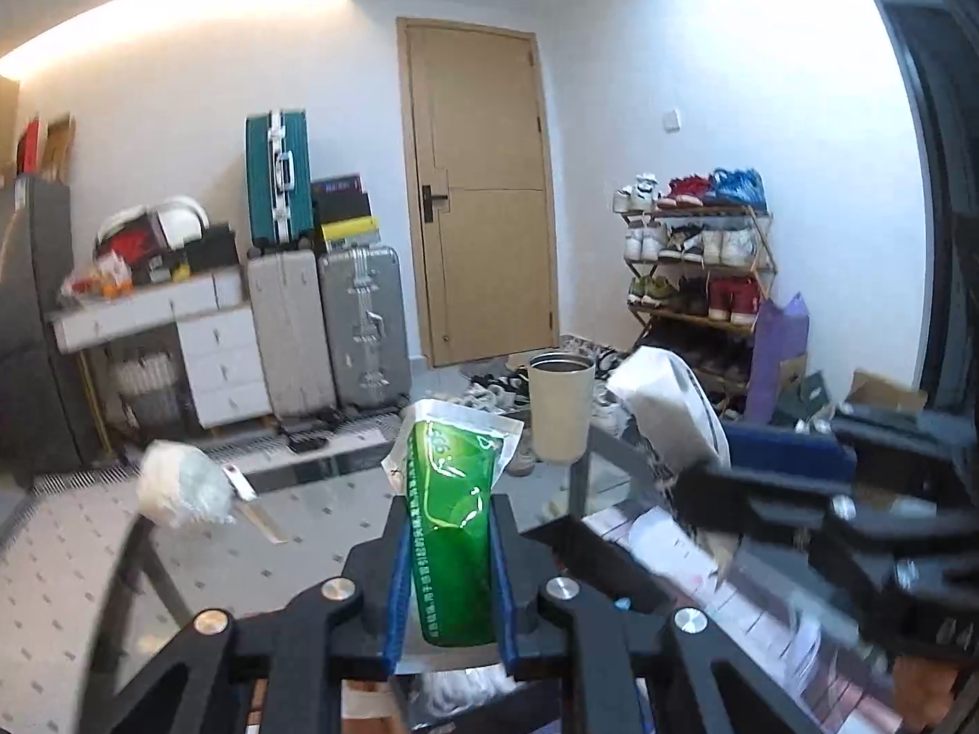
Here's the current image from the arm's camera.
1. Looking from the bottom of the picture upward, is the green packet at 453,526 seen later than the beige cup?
no
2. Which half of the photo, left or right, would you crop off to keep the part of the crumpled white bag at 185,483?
right
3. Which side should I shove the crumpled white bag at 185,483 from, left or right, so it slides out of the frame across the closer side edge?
right
